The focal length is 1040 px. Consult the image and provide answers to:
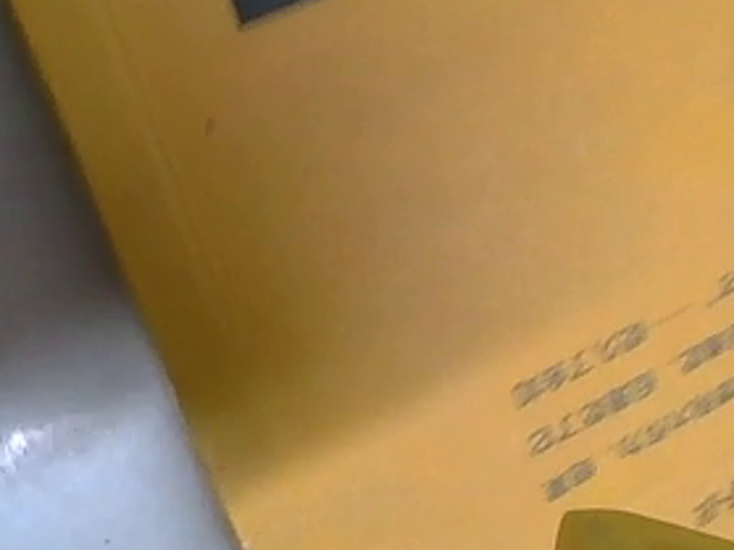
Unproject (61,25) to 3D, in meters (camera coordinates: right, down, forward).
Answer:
(-0.028, -0.023, 0.090)

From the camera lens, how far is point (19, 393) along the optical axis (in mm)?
112

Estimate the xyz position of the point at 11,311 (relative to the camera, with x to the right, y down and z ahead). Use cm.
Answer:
(-3.8, 0.4, 10.9)

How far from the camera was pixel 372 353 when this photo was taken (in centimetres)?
11.6

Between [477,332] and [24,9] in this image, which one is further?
[477,332]

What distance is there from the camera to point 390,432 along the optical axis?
0.394 ft

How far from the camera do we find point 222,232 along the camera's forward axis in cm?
10.3

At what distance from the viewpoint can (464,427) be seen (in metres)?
0.124

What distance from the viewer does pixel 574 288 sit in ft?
0.411

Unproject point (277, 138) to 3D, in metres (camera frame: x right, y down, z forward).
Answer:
(-0.009, -0.014, 0.103)

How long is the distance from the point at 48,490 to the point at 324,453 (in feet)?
0.105

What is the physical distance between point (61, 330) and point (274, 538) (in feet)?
0.109

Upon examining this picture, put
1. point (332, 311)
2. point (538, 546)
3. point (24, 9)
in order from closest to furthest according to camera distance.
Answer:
point (24, 9) → point (332, 311) → point (538, 546)

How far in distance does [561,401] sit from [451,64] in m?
0.045

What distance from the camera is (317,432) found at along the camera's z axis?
0.116 metres

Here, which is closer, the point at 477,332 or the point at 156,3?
the point at 156,3

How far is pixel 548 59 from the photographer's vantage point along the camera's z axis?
0.373ft

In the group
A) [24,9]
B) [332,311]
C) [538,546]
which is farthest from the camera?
[538,546]

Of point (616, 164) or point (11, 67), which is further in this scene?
point (616, 164)

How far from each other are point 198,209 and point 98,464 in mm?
36

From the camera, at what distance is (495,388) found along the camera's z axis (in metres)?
0.124

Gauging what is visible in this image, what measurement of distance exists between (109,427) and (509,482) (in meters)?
0.048

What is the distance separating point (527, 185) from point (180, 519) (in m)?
0.057
